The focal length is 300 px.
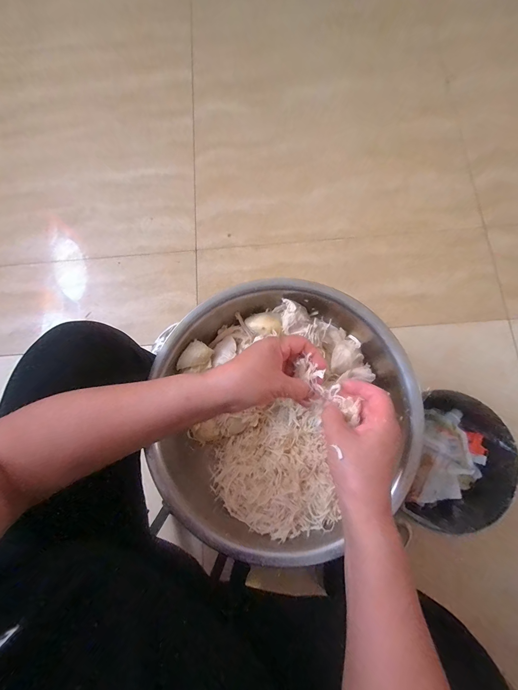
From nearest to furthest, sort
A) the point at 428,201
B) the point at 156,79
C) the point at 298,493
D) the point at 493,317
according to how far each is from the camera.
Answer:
the point at 298,493 < the point at 493,317 < the point at 428,201 < the point at 156,79

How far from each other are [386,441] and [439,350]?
0.637 meters

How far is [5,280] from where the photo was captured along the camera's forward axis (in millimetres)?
903

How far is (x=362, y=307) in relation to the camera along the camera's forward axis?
42.6 centimetres

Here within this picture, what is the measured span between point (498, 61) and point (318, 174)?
29.37 inches

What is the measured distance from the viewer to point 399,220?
2.831 ft

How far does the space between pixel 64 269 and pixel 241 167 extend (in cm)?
61.5

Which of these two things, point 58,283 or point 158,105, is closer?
point 58,283

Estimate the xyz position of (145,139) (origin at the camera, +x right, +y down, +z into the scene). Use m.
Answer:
(-0.359, -0.650, 0.951)

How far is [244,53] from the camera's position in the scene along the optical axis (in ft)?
3.458

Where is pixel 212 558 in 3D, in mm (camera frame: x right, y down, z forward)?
(-104, 475, 670)

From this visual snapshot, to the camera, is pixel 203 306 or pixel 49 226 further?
pixel 49 226

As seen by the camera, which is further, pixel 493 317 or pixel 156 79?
pixel 156 79

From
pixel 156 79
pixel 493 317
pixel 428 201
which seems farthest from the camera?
pixel 156 79

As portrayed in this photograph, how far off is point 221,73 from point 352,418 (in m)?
1.240

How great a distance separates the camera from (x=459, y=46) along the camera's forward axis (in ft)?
3.349

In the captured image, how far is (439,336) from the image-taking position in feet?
2.605

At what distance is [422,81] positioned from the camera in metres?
0.985

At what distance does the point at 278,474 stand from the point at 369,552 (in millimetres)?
213

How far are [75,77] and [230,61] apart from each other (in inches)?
27.28

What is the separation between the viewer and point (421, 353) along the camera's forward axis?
79.4cm

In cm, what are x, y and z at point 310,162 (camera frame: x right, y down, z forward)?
(16.1, -56.8, 93.6)

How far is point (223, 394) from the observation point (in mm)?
290
